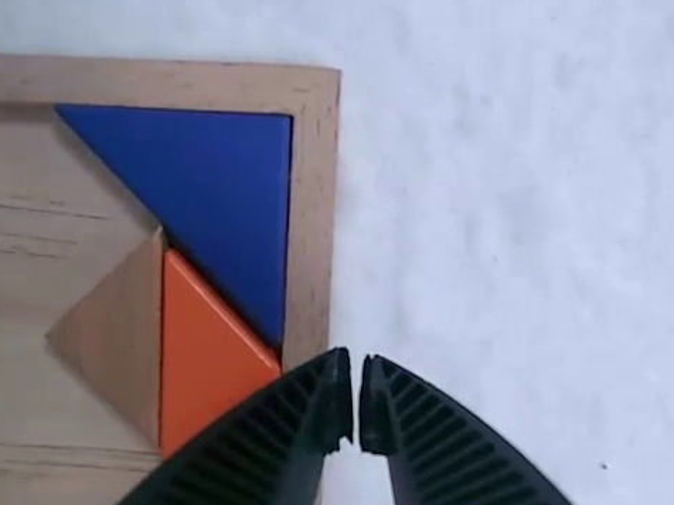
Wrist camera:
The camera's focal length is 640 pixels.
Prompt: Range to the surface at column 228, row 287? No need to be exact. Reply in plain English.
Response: Around 14 cm.

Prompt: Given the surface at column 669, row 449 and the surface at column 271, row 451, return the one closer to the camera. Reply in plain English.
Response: It's the surface at column 271, row 451.

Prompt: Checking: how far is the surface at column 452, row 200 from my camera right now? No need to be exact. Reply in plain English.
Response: 14 cm.

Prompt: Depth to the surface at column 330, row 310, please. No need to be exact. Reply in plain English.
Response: I'd estimate 15 cm.

